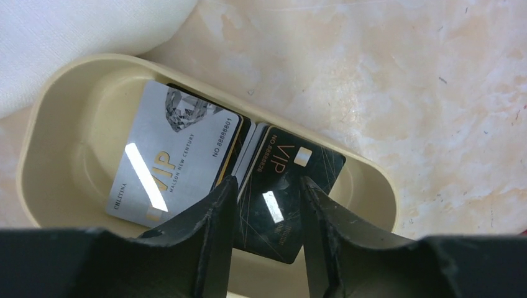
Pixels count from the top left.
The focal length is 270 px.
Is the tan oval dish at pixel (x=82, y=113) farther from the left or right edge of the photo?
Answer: Right
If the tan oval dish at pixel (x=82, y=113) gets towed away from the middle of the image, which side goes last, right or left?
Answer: Right
